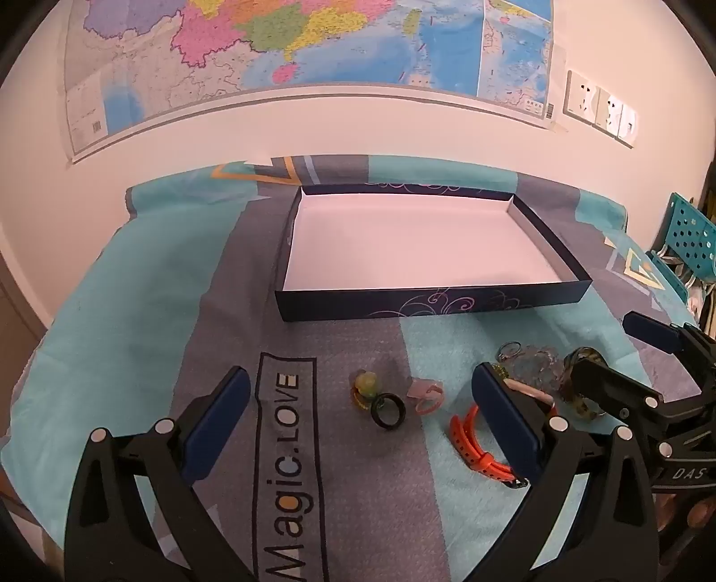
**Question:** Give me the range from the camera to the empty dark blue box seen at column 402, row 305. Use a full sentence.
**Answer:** From the look of it, the empty dark blue box seen at column 402, row 305 is 200mm from the camera.

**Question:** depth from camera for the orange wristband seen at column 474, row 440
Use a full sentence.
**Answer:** The z-distance from the camera to the orange wristband seen at column 474, row 440 is 132mm.

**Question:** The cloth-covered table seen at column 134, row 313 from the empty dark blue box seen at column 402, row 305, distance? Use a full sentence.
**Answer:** The direct distance between the cloth-covered table seen at column 134, row 313 and the empty dark blue box seen at column 402, row 305 works out to 248mm.

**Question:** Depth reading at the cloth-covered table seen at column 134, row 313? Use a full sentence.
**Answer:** Seen from the camera, the cloth-covered table seen at column 134, row 313 lies at a depth of 197mm.

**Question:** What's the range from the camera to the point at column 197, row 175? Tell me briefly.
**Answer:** The depth of the point at column 197, row 175 is 354mm.

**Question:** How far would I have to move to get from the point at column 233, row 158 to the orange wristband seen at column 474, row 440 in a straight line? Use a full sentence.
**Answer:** Taking depth into account, the point at column 233, row 158 and the orange wristband seen at column 474, row 440 are 455mm apart.

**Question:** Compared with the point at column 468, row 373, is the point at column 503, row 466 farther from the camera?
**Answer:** No.

